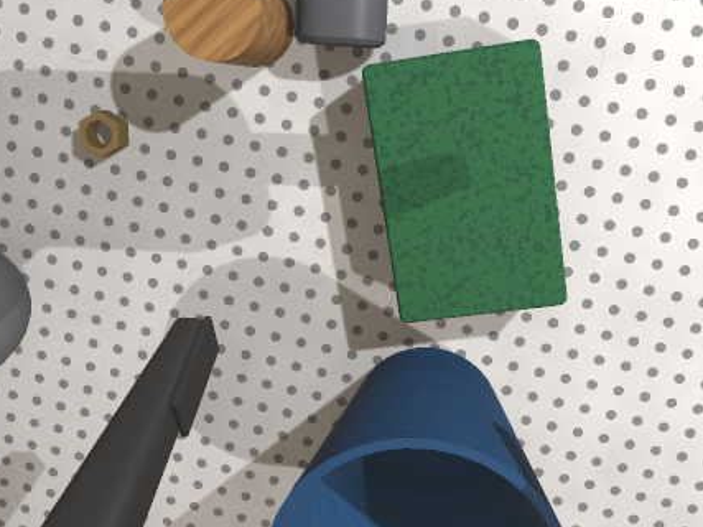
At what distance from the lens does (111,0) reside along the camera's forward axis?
0.818 ft

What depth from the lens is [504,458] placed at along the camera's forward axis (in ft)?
0.58

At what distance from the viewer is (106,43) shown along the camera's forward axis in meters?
0.25

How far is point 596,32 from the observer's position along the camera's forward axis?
22.6cm

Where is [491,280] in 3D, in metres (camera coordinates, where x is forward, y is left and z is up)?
(0.222, -0.050, -0.006)

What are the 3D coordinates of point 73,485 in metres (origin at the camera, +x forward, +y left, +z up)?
(0.109, 0.044, -0.035)

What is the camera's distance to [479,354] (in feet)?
0.87

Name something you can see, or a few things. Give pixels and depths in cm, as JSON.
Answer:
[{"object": "cup", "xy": [422, 489], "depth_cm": 27.4}, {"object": "sponge", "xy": [466, 181], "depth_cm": 21.4}, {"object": "cylinder", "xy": [226, 13], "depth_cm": 20.0}, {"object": "nut", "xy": [93, 139], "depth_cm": 26.1}]

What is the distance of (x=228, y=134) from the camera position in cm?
25.7

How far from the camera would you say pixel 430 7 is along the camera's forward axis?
0.23m

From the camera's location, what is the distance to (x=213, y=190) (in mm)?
264
